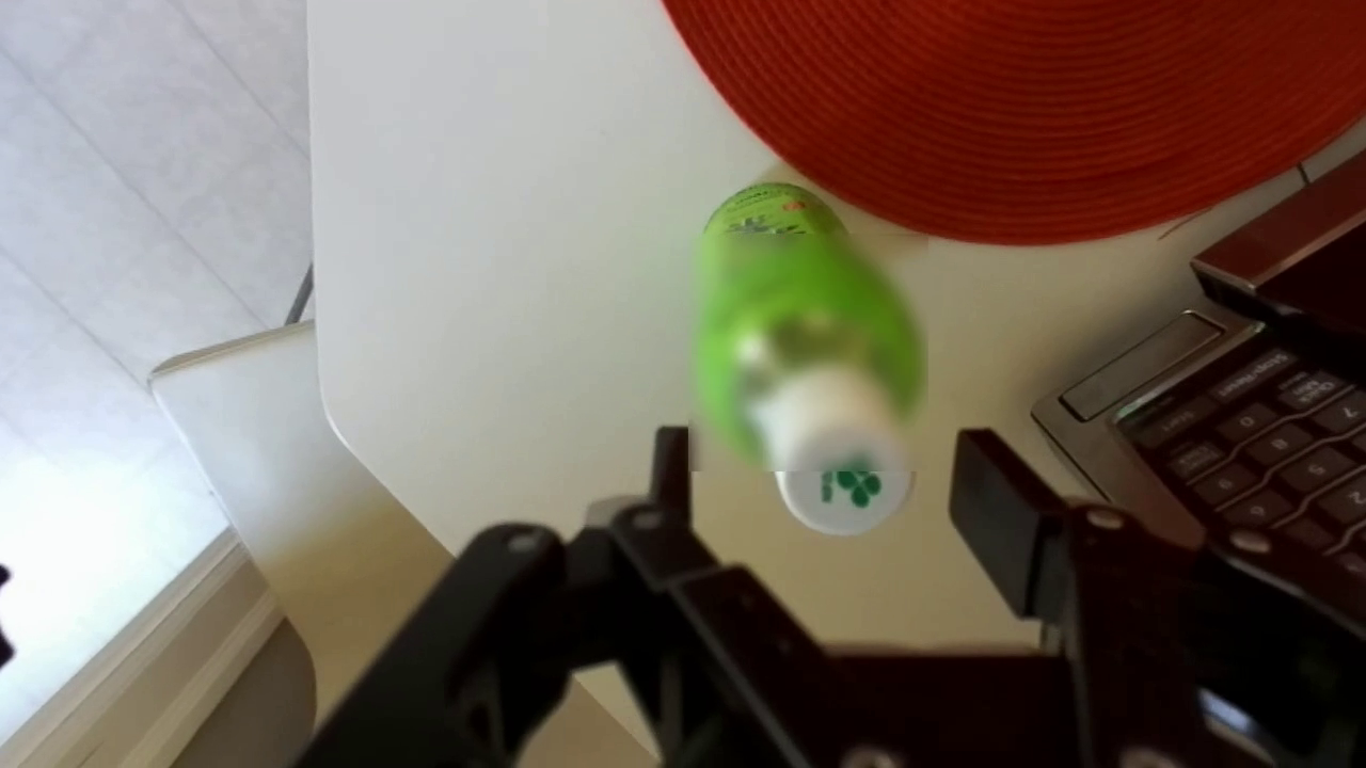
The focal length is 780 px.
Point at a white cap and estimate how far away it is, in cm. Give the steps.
Pixel: (827, 422)
Edge pixels: (776, 475), (899, 424)
Apparent span = √((899 - 776)² + (475 - 424)²) = 133 px
Actual span ≈ 2.8 cm
Distance from the camera = focal length × actual span / apparent span = 780 × 2.8 / 133 = 16.4 cm
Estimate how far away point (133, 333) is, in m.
1.185
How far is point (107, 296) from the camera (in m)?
1.163
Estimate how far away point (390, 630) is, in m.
0.788
